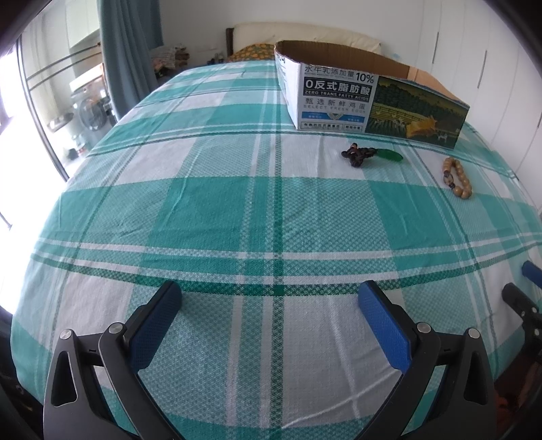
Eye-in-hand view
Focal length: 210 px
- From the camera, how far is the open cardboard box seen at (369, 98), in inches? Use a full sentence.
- In this image, the depth of the open cardboard box seen at (369, 98) is roughly 7.0 inches.
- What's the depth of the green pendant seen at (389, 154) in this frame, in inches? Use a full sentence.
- The green pendant seen at (389, 154) has a depth from the camera of 7.3 inches.
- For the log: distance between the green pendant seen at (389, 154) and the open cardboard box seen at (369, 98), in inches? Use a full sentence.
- The estimated distance from the open cardboard box seen at (369, 98) to the green pendant seen at (389, 154) is 2.6 inches.
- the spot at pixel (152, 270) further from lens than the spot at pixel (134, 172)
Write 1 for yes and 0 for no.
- 0
